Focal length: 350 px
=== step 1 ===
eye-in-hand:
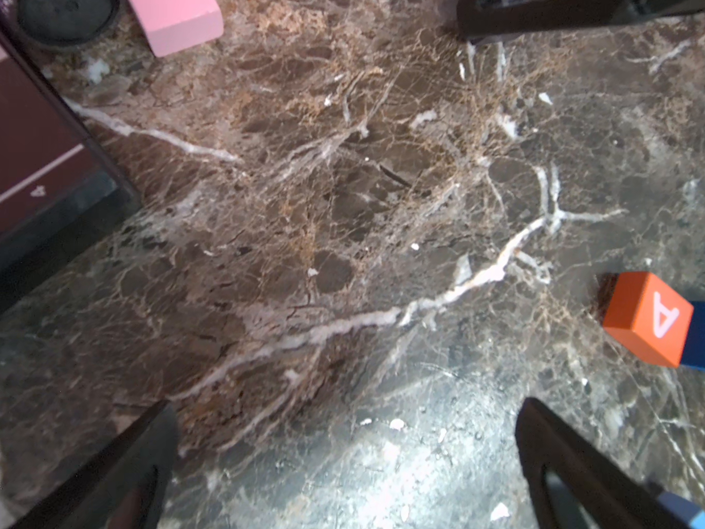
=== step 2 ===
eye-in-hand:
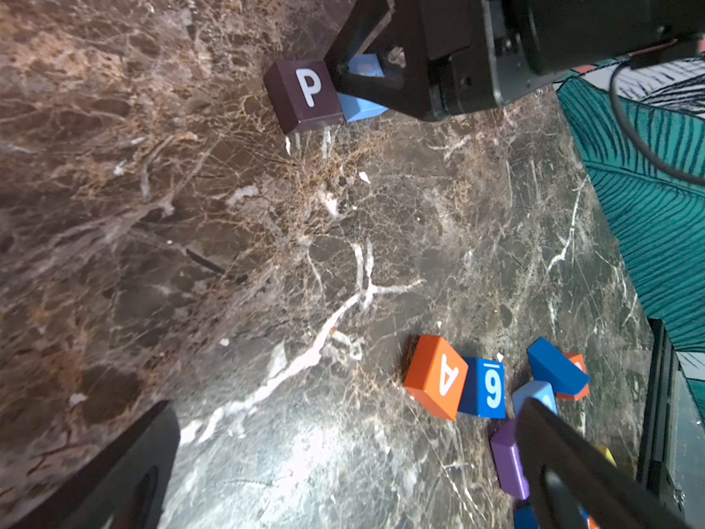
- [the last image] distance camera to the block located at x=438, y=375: 18.1 cm.
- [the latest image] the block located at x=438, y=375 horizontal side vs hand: Right.
